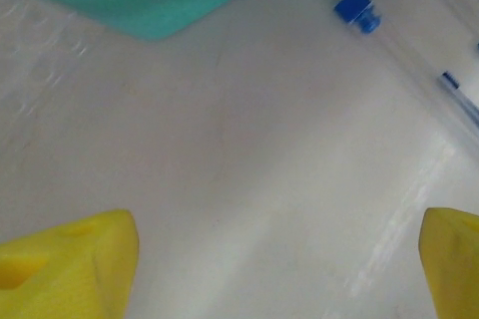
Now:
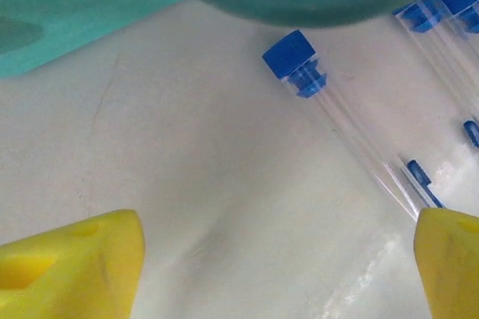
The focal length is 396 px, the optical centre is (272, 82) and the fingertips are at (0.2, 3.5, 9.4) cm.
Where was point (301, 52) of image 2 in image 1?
[361, 2]
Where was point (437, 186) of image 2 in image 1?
[463, 89]
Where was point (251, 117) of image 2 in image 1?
[329, 52]
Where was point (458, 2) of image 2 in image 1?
out of view
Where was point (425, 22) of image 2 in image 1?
out of view
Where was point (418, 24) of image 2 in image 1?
out of view
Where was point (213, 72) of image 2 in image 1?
[300, 22]
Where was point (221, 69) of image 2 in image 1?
[306, 20]
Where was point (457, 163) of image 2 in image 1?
[475, 72]
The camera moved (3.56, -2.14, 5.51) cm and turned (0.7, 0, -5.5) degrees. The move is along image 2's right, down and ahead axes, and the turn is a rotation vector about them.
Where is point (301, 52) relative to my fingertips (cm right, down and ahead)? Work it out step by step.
Same point in image 1: (361, 2)
Lens distortion: small
With the camera's turn undone = (361, 2) rotated by (-0.7, 0, 5.5) degrees = (368, 16)
Parallax in x = 368 - 301 = 67 px
Pixels from centre = 368 - 272 = 96 px
Depth = (focal length · move right - pixels from centre · move ahead) / parallax = (396 · 3.56 - 96 · 5.51) / 67 = (1409.76 - 528.96) / 67 = 880.8 / 67 = 13.1 cm
Right of the camera = (x - centre x) · depth / focal length = (301 - 272) · 13.1 / 396 = 1.0 cm
Down from the camera = (y - centre y) · depth / focal length = (52 - 82) · 13.1 / 396 = -1.0 cm
Offset = (right, down, depth) - fingertips = (1.0, -1.0, 13.1) - (0.2, 3.5, 9.4) = (0.8, -4.5, 3.7) cm
Is that point where the fingertips would close? no
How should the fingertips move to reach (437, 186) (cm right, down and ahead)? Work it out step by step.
Same point in image 1: (463, 89)
Lens distortion: small
With the camera's turn undone = (463, 89) rotated by (-0.7, 0, 5.5) degrees = (461, 112)
Parallax in y = 112 - 186 = -74 px
Pixels from centre = 112 - 82 = 30 px
Depth = (focal length · move down - pixels from centre · move ahead) / parallax = (396 · (-2.14) - 30 · 5.51) / (-74) = (-847.44 - 165.3) / (-74) = -1012.74 / (-74) = 13.7 cm
Right of the camera = (x - centre x) · depth / focal length = (437 - 272) · 13.7 / 396 = 5.7 cm
Down from the camera = (y - centre y) · depth / focal length = (186 - 82) · 13.7 / 396 = 3.6 cm
Offset = (right, down, depth) - fingertips = (5.7, 3.6, 13.7) - (0.2, 3.5, 9.4) = (5.5, 0.1, 4.3) cm
Is that point where the fingertips would close? no
